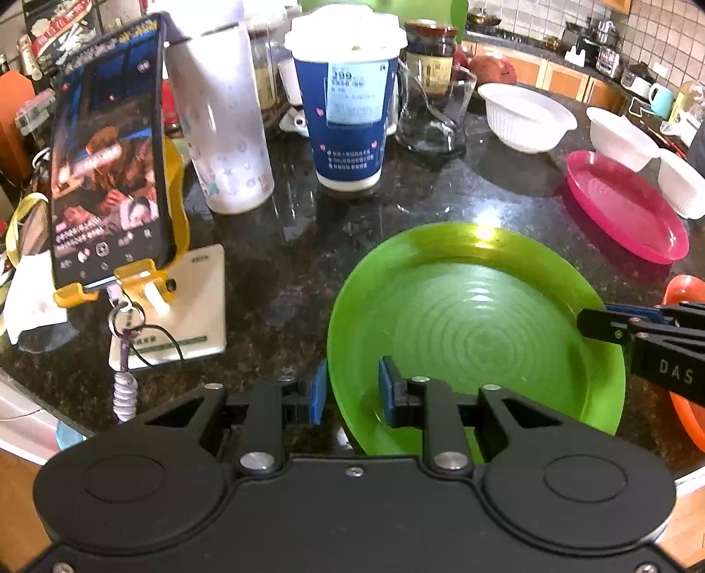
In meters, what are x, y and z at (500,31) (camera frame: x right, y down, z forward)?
(1.251, -2.207, 1.984)

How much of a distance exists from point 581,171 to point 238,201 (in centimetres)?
40.1

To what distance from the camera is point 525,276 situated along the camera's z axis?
219 millimetres

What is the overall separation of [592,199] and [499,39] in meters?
2.556

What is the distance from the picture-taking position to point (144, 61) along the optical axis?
12.7 cm

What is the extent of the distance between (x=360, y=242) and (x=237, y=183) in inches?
4.50

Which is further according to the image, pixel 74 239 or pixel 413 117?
pixel 413 117

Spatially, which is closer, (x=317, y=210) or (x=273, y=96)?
(x=317, y=210)

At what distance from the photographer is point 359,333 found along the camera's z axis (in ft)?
0.613

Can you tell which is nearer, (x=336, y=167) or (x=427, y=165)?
(x=336, y=167)

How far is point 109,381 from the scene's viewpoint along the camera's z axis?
174mm

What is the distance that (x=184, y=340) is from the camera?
19.3 cm

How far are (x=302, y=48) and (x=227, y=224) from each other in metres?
0.159

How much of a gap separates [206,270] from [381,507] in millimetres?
222

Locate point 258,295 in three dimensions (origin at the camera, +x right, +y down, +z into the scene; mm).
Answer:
(-67, 6, 221)

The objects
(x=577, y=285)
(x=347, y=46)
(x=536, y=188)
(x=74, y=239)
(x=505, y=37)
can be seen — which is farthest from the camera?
(x=505, y=37)

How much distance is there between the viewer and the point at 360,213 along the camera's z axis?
27.3 centimetres

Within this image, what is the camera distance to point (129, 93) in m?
0.127

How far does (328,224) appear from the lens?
0.265 m

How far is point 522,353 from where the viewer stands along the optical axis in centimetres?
17.9

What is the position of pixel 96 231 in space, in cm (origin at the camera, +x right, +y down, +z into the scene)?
(-13.2, -2.9, 12.8)

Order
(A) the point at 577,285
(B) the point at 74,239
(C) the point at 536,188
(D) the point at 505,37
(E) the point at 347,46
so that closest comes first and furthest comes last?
(B) the point at 74,239
(E) the point at 347,46
(A) the point at 577,285
(C) the point at 536,188
(D) the point at 505,37

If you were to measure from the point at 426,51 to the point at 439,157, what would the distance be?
14.3 centimetres
